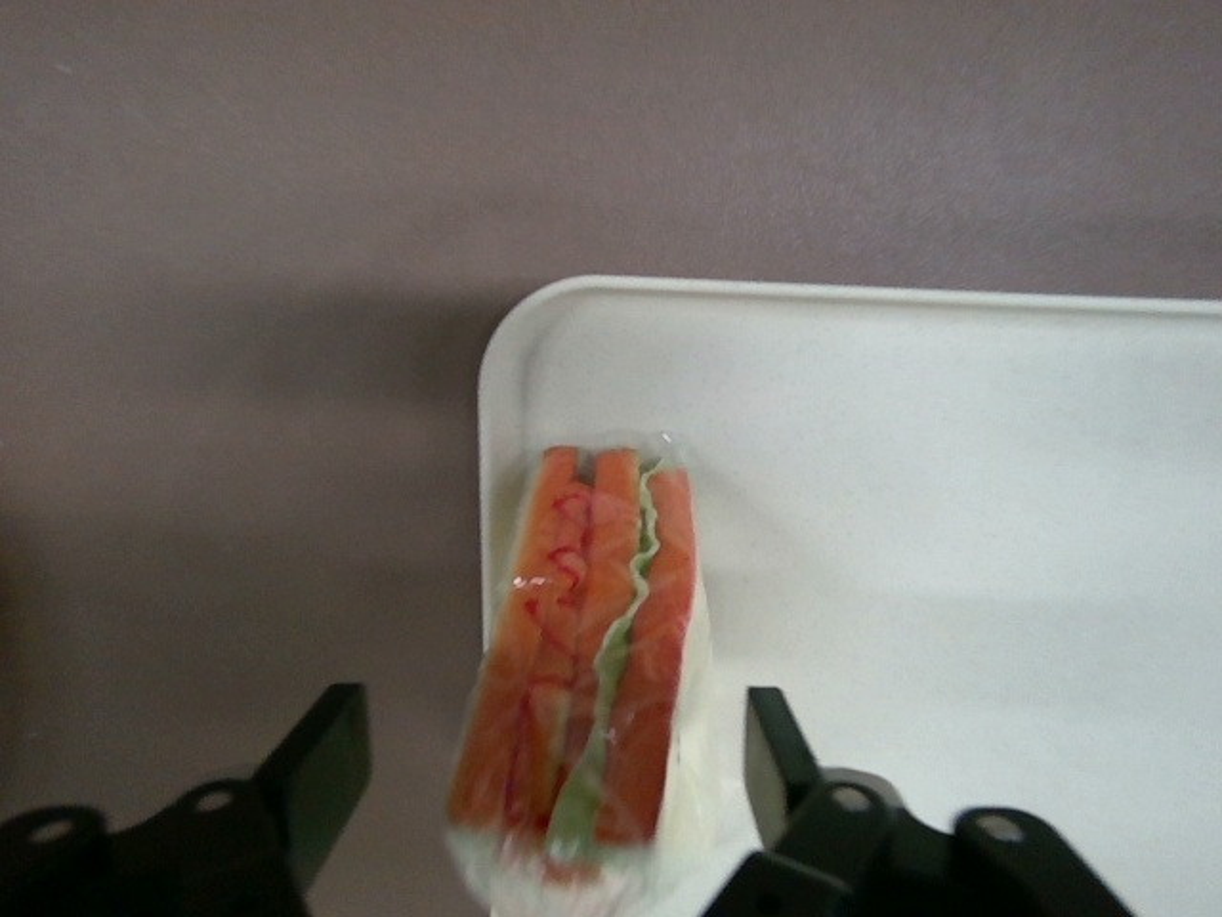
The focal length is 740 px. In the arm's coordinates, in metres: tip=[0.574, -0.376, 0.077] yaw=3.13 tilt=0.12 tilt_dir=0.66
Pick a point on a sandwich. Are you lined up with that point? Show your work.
Sandwich: pixel (592, 648)
Going straight down, the gripper lands at: (561, 705)
Gap right in the picture ≈ 0.006 m
Gap up in the picture ≈ 0.011 m
Picture right, in the arm's axes = (cos(yaw), sin(yaw)) = (cos(3.13), sin(3.13)) = (-1.000, 0.012)
Picture up, in the arm's axes = (-sin(yaw), cos(yaw)) = (-0.012, -1.000)
Move = gap right · picture right + gap up · picture up = 0.006 · (-1.000, 0.012) + 0.011 · (-0.012, -1.000) = (-0.006, -0.011) m
Target = tip + move = (0.574, -0.376) + (-0.006, -0.011) = (0.568, -0.387) m
Distance to move = √((-0.006)² + (-0.011)²) = 0.013 m
Lined up (within 0.02 m)? 0.013 < 0.02, so yes
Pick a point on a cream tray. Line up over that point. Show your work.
Cream tray: pixel (953, 497)
Going straight down, the gripper lands at: (561, 705)
Gap right in the picture ≈ 0.107 m
Gap up in the picture ≈ 0.027 m
Picture right, in the arm's axes = (cos(yaw), sin(yaw)) = (cos(3.13), sin(3.13)) = (-1.000, 0.012)
Picture up, in the arm's axes = (-sin(yaw), cos(yaw)) = (-0.012, -1.000)
Move = gap right · picture right + gap up · picture up = 0.107 · (-1.000, 0.012) + 0.027 · (-0.012, -1.000) = (-0.107, -0.026) m
Target = tip + move = (0.574, -0.376) + (-0.107, -0.026) = (0.467, -0.402) m
Distance to move = √((-0.107)² + (-0.026)²) = 0.110 m
Lined up before moving (within 0.02 m)? 0.110 ≥ 0.02, so no
